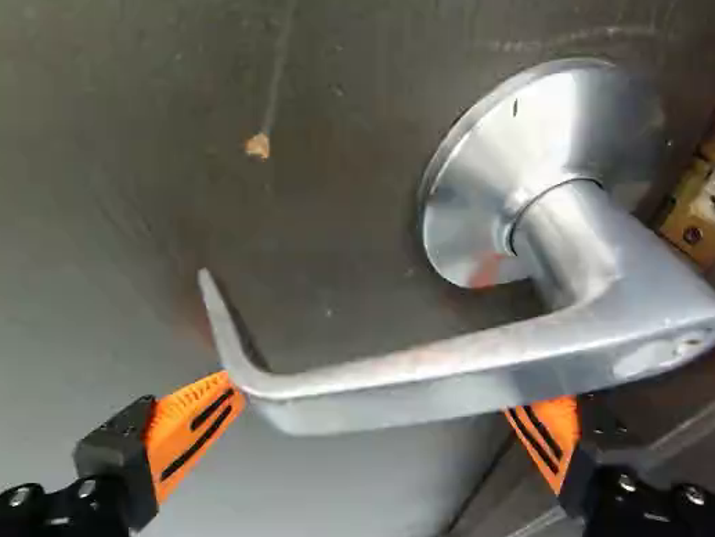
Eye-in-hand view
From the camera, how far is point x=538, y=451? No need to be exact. 13 cm, roughly.
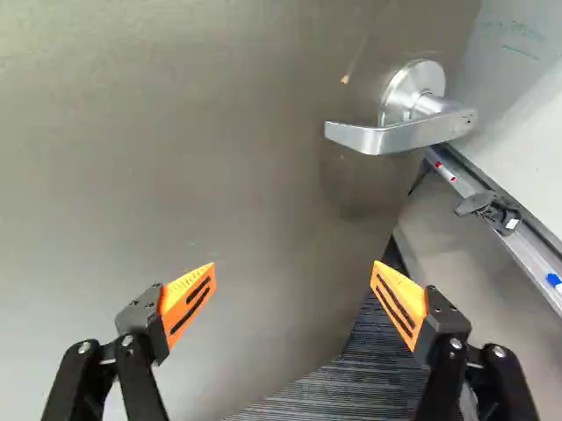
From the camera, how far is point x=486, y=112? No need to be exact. 63 cm, roughly.
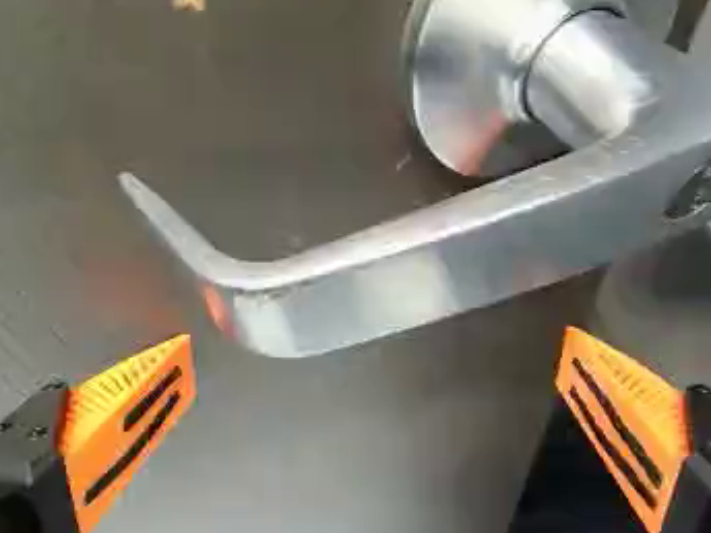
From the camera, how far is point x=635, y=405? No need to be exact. 13 cm, roughly.
